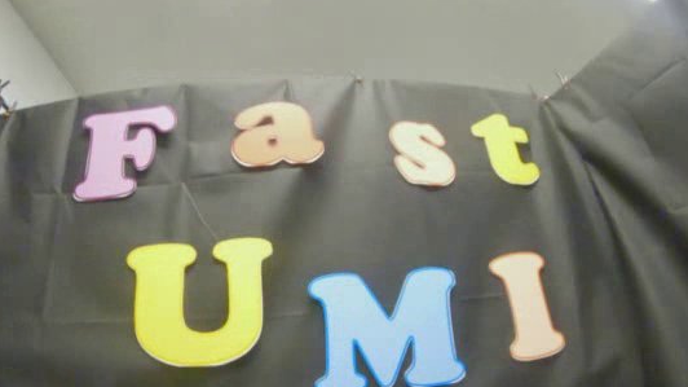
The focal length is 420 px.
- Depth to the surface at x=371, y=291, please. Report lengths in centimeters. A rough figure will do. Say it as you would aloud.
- Ninety-seven centimetres
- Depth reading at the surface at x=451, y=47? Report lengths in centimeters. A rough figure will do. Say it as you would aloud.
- Two hundred eighty centimetres
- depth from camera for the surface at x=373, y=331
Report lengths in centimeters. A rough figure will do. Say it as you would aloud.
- Ninety-one centimetres
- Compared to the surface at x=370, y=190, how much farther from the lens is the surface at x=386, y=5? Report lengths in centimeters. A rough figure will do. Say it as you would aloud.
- One hundred thirty-eight centimetres
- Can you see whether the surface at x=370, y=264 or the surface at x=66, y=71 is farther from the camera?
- The surface at x=66, y=71
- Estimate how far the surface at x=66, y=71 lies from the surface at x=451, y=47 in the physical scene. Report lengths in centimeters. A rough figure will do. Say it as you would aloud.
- Two hundred eighty-seven centimetres
